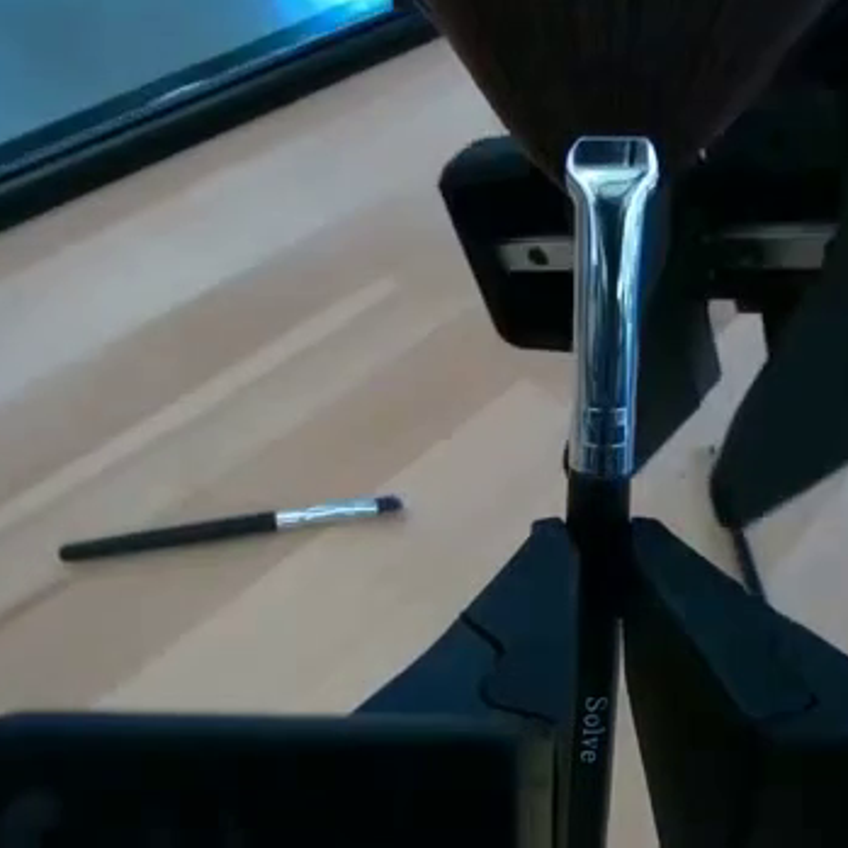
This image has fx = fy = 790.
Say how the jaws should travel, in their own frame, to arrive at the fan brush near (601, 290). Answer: 0.2 cm to the right / 3.8 cm up / 0.6 cm back
